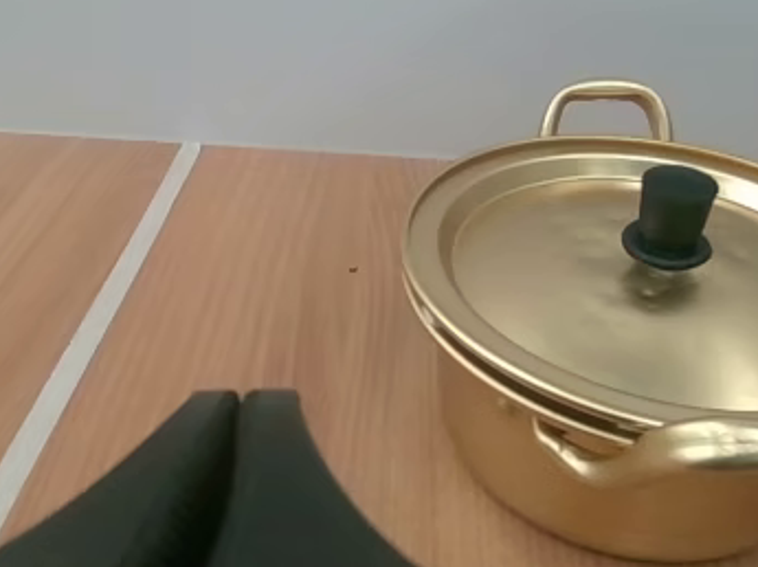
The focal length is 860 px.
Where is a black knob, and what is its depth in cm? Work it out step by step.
Position in the image: (671, 214)
Edge pixels: (663, 269), (678, 165)
Apparent span = sqrt((678 - 663)^2 + (269 - 165)^2) = 105 px
Physical span ≈ 3.4 cm
Distance from the camera = focal length * physical span / apparent span = 860 * 3.4 / 105 = 27.8 cm
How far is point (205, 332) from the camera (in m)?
0.371
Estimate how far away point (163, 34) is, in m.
0.484
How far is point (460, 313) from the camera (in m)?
0.257
